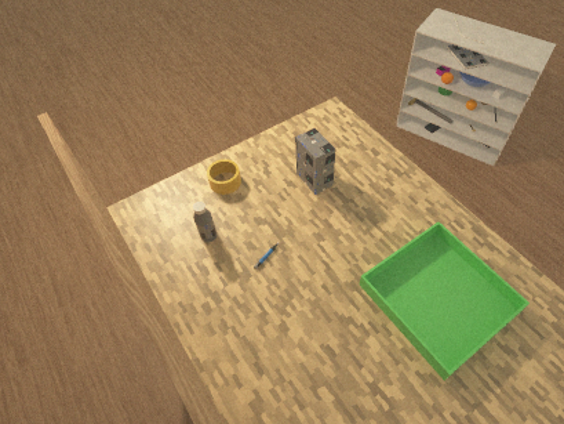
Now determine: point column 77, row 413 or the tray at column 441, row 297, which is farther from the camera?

Point column 77, row 413

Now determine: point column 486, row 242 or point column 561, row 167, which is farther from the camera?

Point column 561, row 167

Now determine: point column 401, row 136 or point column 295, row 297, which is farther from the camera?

Point column 401, row 136

